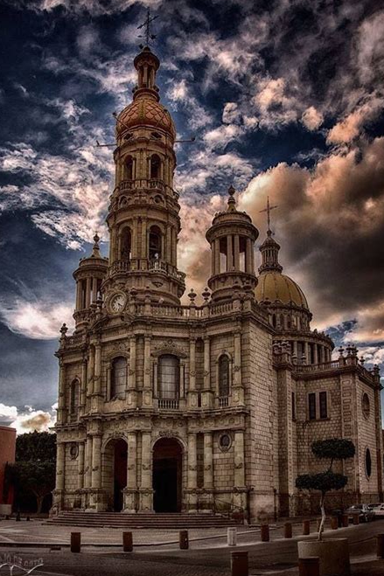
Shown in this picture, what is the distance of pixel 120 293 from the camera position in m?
49.3

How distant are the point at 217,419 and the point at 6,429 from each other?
89.5 feet

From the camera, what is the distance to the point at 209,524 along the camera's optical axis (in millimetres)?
40994

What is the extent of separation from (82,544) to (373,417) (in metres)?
39.1

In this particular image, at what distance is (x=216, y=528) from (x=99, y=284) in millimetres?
30598

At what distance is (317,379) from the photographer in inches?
2279

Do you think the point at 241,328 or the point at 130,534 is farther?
the point at 241,328

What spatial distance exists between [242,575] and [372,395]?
4765 cm

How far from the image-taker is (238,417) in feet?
146

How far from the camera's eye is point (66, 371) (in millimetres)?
55027

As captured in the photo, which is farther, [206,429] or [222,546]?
[206,429]

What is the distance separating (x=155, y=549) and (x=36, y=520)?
26505mm

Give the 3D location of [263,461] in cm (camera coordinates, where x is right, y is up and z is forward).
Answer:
(487, -1182, 4606)

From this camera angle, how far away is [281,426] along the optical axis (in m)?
52.8

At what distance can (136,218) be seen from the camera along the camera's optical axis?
5406 cm

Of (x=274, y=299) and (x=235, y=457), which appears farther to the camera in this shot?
(x=274, y=299)

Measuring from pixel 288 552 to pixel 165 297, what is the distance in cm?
2968

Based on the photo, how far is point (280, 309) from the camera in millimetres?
75392

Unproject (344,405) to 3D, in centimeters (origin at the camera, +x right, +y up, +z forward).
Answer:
(1249, -969, 5565)

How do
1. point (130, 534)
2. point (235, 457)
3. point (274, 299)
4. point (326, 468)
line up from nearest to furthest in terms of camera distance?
point (130, 534), point (235, 457), point (326, 468), point (274, 299)

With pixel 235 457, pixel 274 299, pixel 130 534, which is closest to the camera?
pixel 130 534

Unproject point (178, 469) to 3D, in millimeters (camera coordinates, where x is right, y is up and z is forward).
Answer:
(-1011, -13133, 48911)

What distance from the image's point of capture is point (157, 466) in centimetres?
5031
